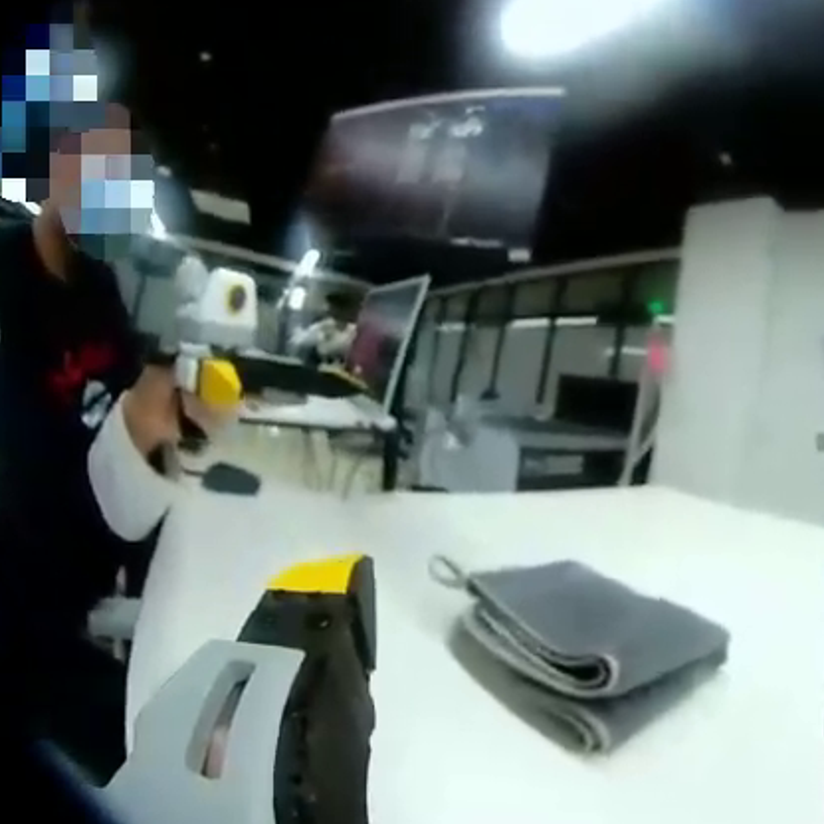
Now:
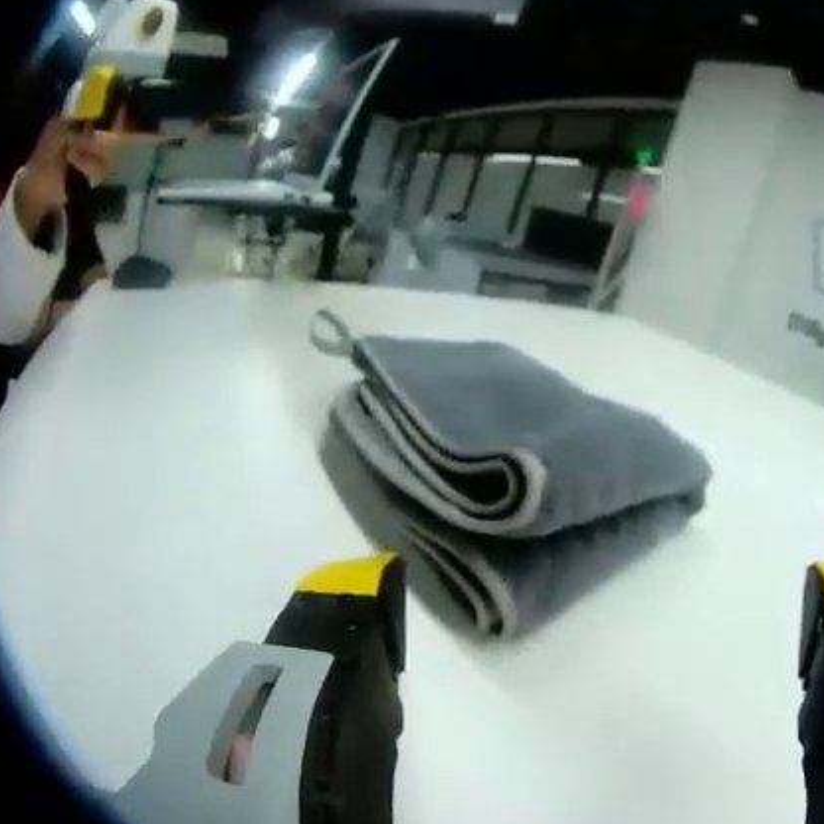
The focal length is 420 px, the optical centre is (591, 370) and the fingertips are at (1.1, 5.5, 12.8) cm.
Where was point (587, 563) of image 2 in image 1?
[649, 704]
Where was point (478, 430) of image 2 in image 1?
[571, 635]
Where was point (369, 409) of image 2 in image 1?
[490, 624]
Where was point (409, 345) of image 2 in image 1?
[505, 574]
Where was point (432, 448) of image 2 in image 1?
[544, 651]
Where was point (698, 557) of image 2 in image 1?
[727, 692]
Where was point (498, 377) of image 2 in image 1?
[574, 591]
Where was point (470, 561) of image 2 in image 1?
[578, 712]
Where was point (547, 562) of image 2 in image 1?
[625, 706]
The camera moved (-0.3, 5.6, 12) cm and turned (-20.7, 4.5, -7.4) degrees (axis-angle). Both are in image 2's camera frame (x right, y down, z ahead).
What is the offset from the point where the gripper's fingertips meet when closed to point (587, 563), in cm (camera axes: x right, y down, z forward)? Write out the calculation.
Match in image 1: (649, 704)
Lens distortion: too large to triangulate
Estimated depth ≈ 18.0 cm
Right of the camera ≈ -0.2 cm
Down from the camera ≈ 8.9 cm
From the fingertips = (right, down, depth) - fingertips = (-0.2, 8.9, 18.0) - (1.1, 5.5, 12.8) = (-1.3, 3.4, 5.2) cm
Is that point where the fingertips would close? no
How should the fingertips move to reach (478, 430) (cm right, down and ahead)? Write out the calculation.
Match in image 1: (571, 635)
Lens distortion: too large to triangulate
Estimated depth ≈ 18.7 cm
Right of the camera ≈ -5.2 cm
Down from the camera ≈ 2.8 cm
From the fingertips = (right, down, depth) - fingertips = (-5.2, 2.8, 18.7) - (1.1, 5.5, 12.8) = (-6.3, -2.7, 5.9) cm
Is that point where the fingertips would close? no
